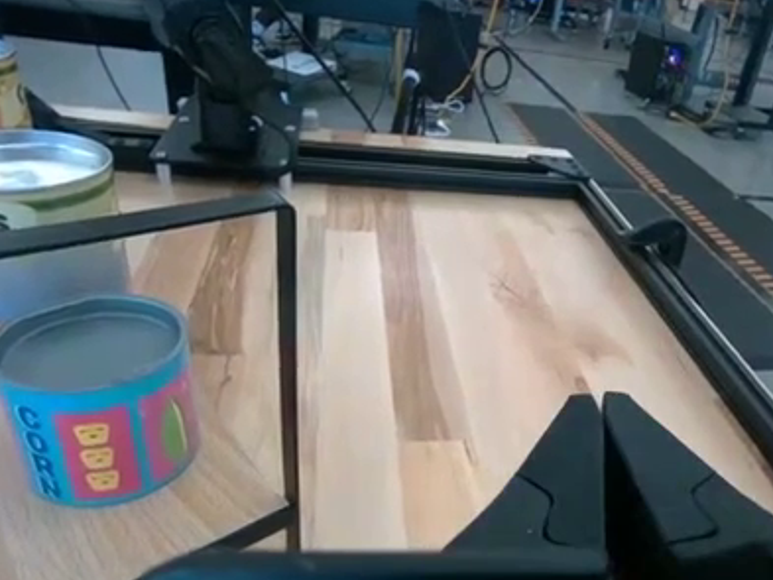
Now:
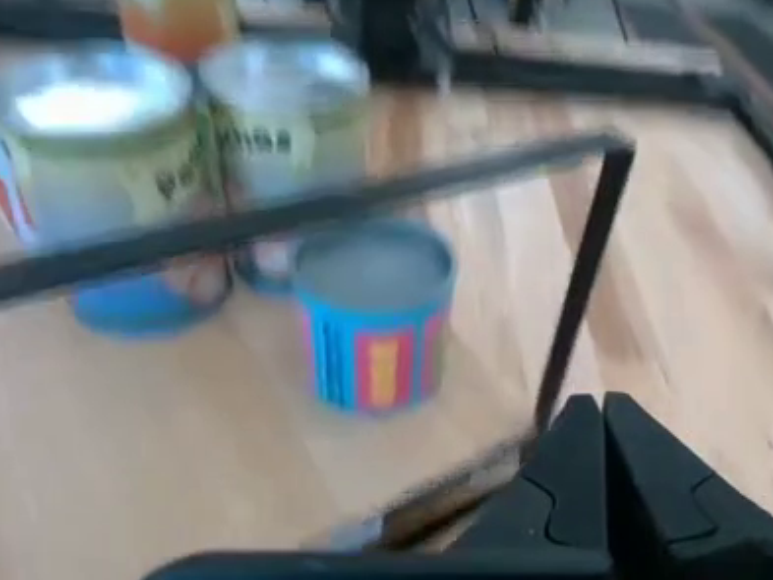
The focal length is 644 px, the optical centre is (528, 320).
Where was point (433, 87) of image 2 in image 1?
[274, 184]
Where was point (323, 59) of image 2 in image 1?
[63, 146]
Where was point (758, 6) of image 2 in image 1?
[646, 111]
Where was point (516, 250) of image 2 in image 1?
[331, 333]
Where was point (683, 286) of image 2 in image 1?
[500, 358]
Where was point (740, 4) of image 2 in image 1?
[628, 108]
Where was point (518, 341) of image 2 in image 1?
[315, 422]
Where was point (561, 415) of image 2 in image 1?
on the gripper
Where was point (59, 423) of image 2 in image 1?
out of view
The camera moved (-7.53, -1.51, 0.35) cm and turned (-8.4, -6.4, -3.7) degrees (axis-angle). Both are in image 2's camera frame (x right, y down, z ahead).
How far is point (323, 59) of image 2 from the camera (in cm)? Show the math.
In image 1: (63, 146)
Lens distortion: small
Without the rotation = (63, 146) rotated by (8.4, 6.4, 3.7) degrees = (158, 29)
Disparity in x = 158 - 323 = -165 px
Pixels from centre = 158 - 528 = -370 px
Depth = (focal length · move right - pixels from centre · move ahead) / disparity = (644 · (-7.53) - (-370) · 0.35) / (-165) = (-4849.32 - (-129.5)) / (-165) = -4719.82 / (-165) = 28.6 cm
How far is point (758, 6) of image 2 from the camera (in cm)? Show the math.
In image 1: (646, 111)
Lens distortion: small
Without the rotation = (646, 111) rotated by (8.4, 6.4, 3.7) degrees = (750, 4)
Disparity in x = 750 - 758 = -8 px, too small to triangulate
Estimated depth ≈ 435.6 cm
